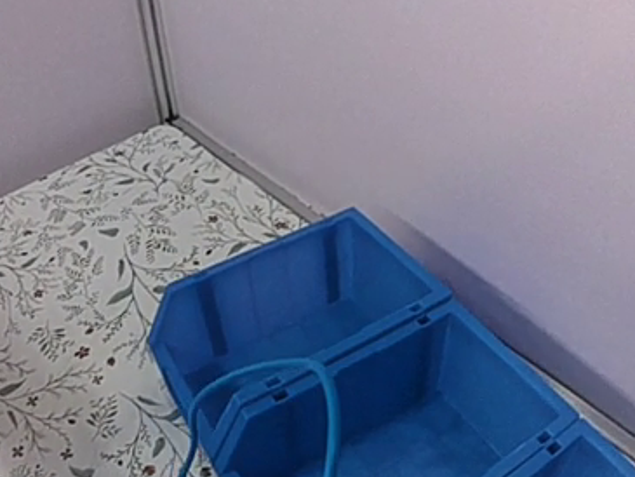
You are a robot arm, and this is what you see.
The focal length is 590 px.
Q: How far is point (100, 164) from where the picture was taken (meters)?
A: About 0.90 meters.
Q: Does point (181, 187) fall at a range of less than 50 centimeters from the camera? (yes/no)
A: No.
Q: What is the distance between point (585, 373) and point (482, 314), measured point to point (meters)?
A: About 0.13 meters.
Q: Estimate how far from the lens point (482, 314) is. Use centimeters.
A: About 62 centimeters.
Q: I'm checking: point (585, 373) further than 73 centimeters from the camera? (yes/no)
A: No.
